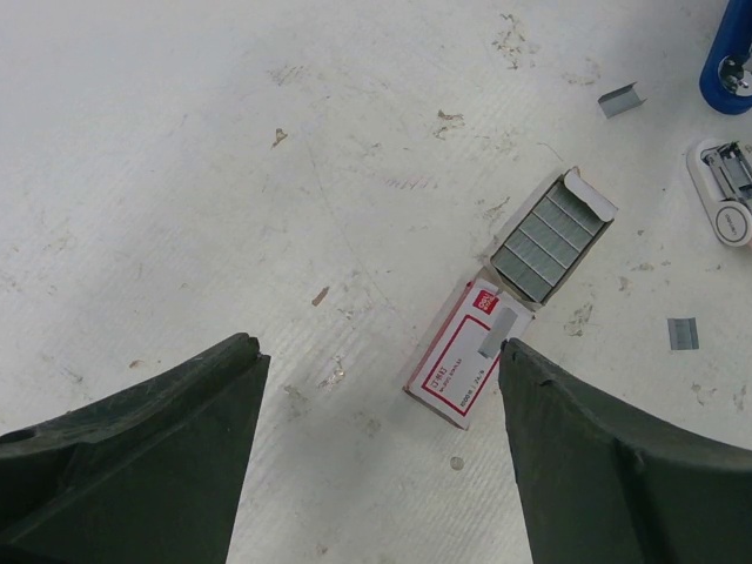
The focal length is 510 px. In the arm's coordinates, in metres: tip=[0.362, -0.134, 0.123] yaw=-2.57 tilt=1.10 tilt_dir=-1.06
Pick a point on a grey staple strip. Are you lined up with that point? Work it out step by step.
Grey staple strip: at (503, 323)
Spot straight below the gripper: (363, 367)
Gap right in the picture ≈ 0.068 m
Gap up in the picture ≈ 0.021 m
Picture right, in the arm's axes = (cos(yaw), sin(yaw)) = (cos(-2.57), sin(-2.57)) = (-0.841, -0.541)
Picture up, in the arm's axes = (-sin(yaw), cos(yaw)) = (0.541, -0.841)
Move = gap right × picture right + gap up × picture up = 0.068 × (-0.841, -0.541) + 0.021 × (0.541, -0.841) = (-0.046, -0.054) m
Goal = tip + move = (0.362, -0.134) + (-0.046, -0.054) = (0.316, -0.188) m
Length of the move = √((-0.046)² + (-0.054)²) = 0.071 m
Lined up (within 0.02 m)? 0.071 ≥ 0.02, so no
